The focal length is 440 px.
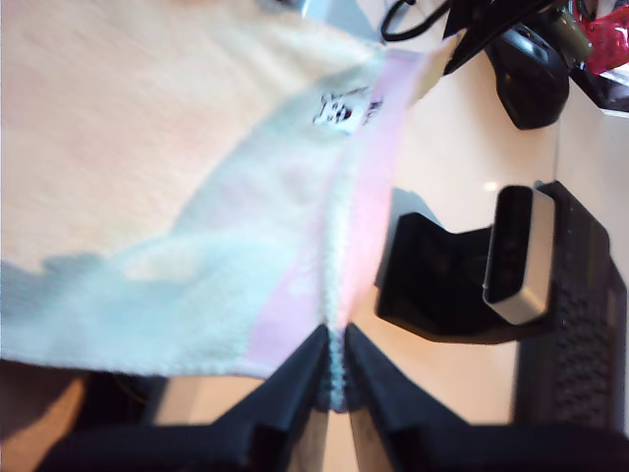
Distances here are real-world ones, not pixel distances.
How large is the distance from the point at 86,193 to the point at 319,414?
6.68 inches

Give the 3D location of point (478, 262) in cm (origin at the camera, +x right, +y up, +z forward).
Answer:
(11.0, -1.4, 31.4)

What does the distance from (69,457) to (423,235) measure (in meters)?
0.30

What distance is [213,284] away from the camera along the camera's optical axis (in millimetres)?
213

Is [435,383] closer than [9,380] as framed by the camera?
No

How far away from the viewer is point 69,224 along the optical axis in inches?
8.18

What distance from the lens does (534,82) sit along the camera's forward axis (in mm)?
465

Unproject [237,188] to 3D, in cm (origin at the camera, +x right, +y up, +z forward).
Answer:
(-4.6, 2.9, 24.2)

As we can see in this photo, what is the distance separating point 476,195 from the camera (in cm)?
41.9

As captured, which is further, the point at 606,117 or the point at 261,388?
the point at 606,117

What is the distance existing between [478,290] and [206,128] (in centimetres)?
20.5

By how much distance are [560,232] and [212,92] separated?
0.22 m

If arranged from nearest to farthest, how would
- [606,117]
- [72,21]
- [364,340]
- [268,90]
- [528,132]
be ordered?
[364,340], [72,21], [268,90], [528,132], [606,117]

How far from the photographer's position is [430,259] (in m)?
0.33

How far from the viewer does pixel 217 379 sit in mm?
247

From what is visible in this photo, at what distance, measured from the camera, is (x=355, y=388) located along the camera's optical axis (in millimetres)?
104

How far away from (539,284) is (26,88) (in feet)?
0.90

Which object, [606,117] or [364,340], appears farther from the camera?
[606,117]

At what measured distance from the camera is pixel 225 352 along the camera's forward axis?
0.19 meters

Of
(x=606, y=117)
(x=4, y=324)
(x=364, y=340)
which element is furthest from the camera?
(x=606, y=117)

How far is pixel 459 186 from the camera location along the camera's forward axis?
1.329 feet

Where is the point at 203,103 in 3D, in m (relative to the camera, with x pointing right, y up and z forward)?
(-0.068, 0.079, 0.257)

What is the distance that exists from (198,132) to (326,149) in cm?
7.3
